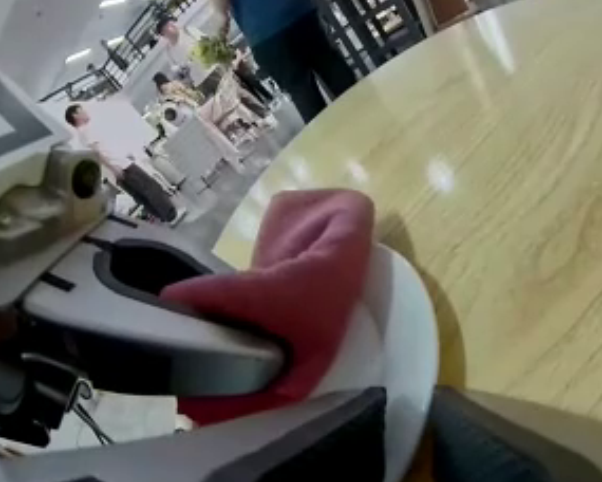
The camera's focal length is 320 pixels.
<question>Is the camera closer to the plate near (x=398, y=324) than to the point at (x=474, y=142)?</question>
<answer>yep</answer>
<question>What depth does the camera see the point at (x=434, y=349) at? Give it in inches. Round it. Say it as you would aloud.</question>
<answer>four inches</answer>
<question>For my depth test, please say which of the point at (x=588, y=373) and the point at (x=205, y=153) is the farther object.</question>
<answer>the point at (x=205, y=153)</answer>
<question>Tell me how far it is between the point at (x=474, y=142) and the point at (x=434, y=349). Give it in inches. Round it. Say it as you would aloud.</question>
<answer>five inches</answer>
<question>Does the camera see the point at (x=360, y=402) at a greater distance than the point at (x=205, y=263)?</question>
<answer>nope</answer>
<question>How much is the distance from the point at (x=205, y=263) to the plate near (x=398, y=324)? Give it in inches. Round it. Say it as you would aloud.</question>
<answer>four inches</answer>
<question>What's the distance to the point at (x=594, y=130) from the camera position? Give it in inches. Round it. Say it as you would aloud.</question>
<answer>four inches</answer>
